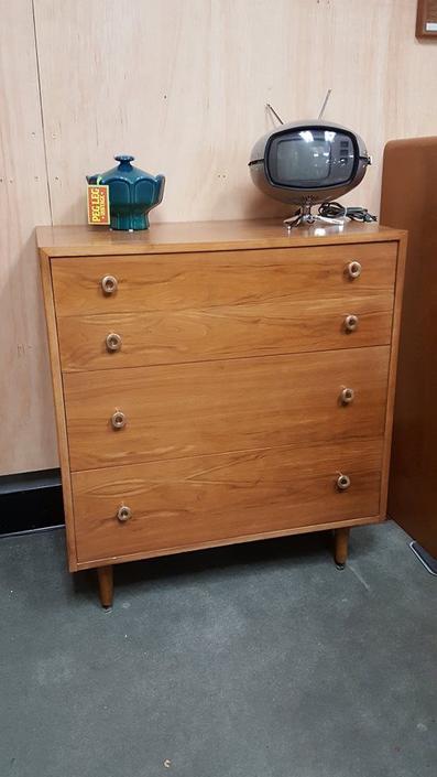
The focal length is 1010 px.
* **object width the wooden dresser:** 1.0 m.
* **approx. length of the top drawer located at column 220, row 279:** 0.9 m.
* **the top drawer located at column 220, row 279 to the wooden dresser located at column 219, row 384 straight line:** 0.3 m.
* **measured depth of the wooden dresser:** 2.6 m.
